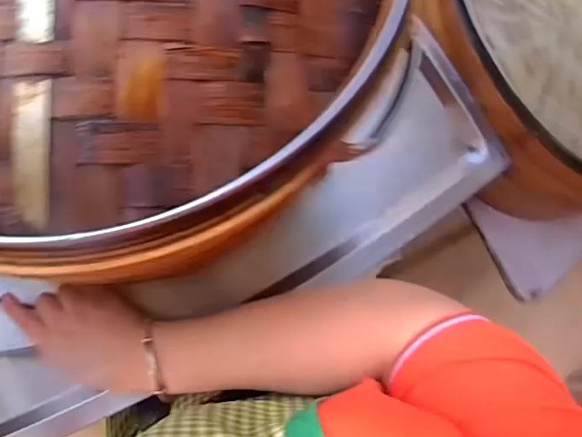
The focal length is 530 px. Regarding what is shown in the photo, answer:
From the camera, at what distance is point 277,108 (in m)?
0.254

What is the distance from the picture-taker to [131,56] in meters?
0.229

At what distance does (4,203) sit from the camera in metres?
0.222

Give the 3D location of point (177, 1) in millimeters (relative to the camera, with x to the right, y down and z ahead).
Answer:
(-51, -105, 234)

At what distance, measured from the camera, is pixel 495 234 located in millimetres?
677

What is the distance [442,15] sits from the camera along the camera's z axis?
0.574 metres

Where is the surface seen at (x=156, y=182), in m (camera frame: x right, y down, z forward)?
(-0.063, -0.017, 0.237)

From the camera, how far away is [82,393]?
43.2 cm

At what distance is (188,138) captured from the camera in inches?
9.44

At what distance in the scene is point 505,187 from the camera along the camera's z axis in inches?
25.15

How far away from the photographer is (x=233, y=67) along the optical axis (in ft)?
0.805
